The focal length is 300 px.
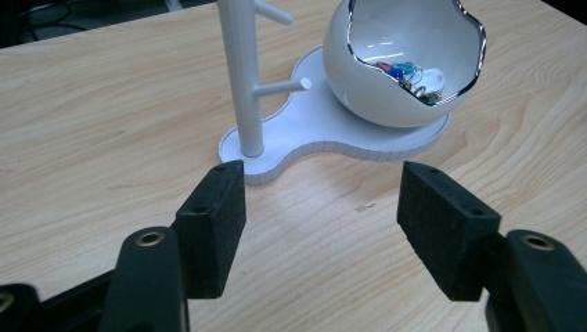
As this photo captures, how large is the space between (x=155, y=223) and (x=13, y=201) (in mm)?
115

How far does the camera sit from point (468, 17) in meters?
0.260

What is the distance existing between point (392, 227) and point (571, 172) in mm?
198

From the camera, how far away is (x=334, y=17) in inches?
9.67

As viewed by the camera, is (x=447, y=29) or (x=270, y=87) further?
(x=447, y=29)

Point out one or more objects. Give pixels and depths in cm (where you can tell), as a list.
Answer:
- glossy white bowl (404, 62)
- white stand (326, 130): 27.9 cm
- upright post (240, 76): 18.8 cm

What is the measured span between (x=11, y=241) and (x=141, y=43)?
0.242 m

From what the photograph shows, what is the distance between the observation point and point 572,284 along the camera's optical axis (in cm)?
5.3

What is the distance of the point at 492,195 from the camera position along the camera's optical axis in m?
0.268

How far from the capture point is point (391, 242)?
0.238m

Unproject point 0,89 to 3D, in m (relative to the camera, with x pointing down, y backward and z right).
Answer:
(-0.077, -0.298, -0.292)

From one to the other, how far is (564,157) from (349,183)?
0.737ft

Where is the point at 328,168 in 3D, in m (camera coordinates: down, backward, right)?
(0.002, -0.273, 0.032)

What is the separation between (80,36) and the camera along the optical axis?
1.154 feet

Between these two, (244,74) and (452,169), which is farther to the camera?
(452,169)

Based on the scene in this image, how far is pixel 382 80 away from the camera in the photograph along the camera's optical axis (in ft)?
0.712

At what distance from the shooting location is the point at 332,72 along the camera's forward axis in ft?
0.814

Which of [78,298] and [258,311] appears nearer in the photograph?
[78,298]
